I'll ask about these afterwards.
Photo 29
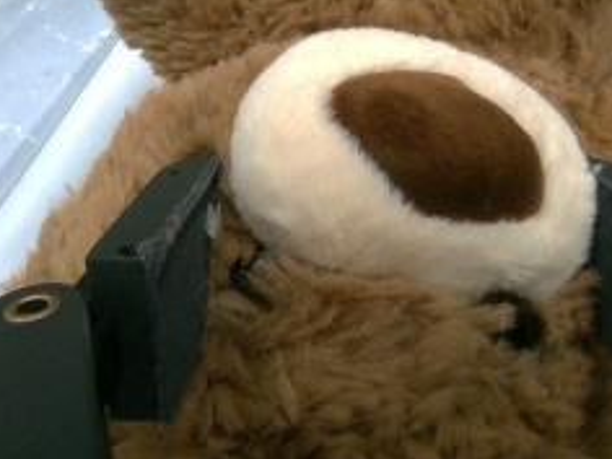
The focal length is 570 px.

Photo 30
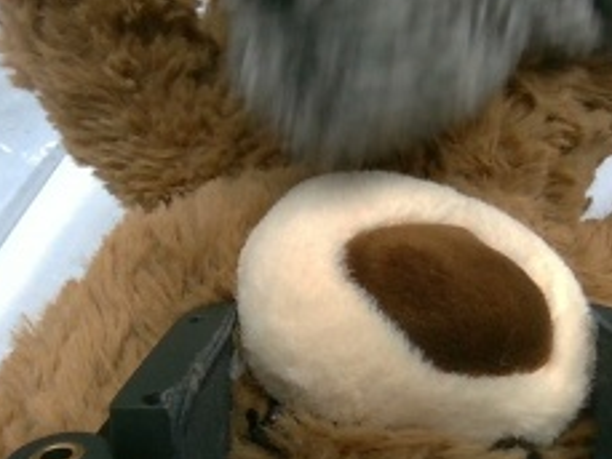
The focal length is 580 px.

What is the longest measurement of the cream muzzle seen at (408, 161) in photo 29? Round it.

6cm

